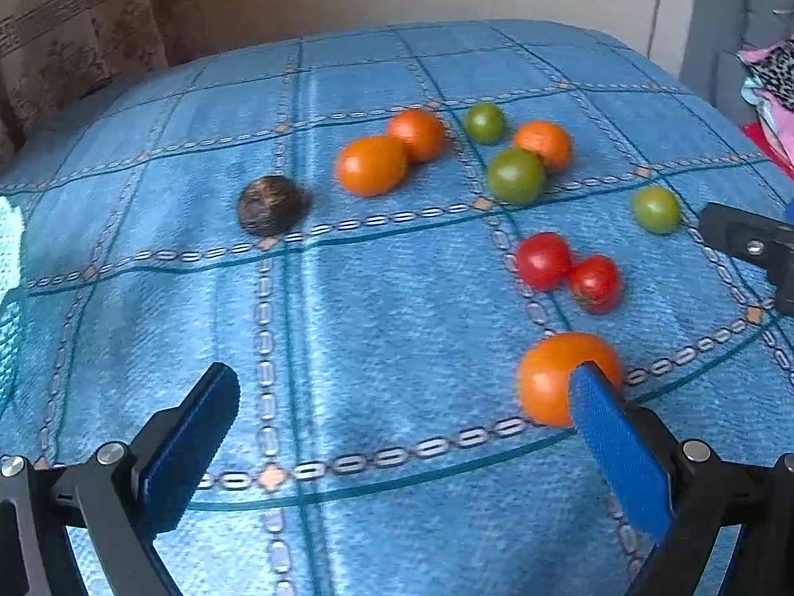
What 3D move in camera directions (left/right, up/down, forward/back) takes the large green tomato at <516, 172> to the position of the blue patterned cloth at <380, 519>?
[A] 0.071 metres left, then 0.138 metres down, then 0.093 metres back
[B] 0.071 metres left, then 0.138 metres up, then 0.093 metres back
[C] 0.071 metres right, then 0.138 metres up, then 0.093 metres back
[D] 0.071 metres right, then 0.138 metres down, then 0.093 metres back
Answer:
[A]
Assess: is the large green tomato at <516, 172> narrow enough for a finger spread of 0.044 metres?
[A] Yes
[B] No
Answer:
[A]
